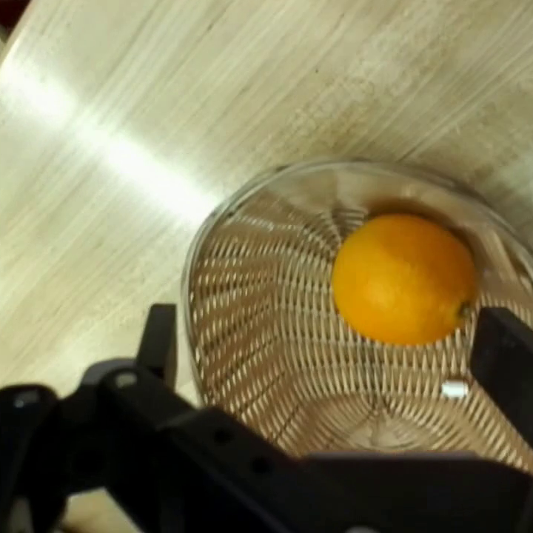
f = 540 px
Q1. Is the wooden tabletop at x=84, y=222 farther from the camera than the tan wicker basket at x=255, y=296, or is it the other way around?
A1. wooden tabletop

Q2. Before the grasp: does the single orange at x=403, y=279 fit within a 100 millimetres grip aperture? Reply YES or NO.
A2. YES

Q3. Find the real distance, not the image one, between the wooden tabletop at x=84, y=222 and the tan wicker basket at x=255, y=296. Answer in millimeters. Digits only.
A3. 116

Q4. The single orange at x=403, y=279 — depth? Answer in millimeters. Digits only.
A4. 205

